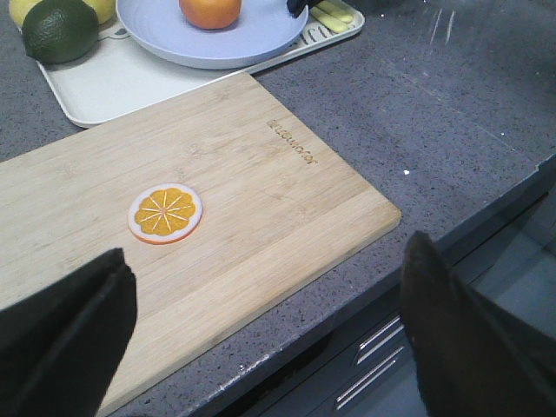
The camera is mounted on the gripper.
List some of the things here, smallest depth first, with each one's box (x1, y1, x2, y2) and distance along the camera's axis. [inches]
1. orange slice: [128, 183, 202, 244]; 13.3 in
2. wooden cutting board: [0, 74, 400, 415]; 13.7 in
3. white tray: [39, 4, 365, 128]; 18.8 in
4. light blue plate: [116, 0, 308, 70]; 21.4 in

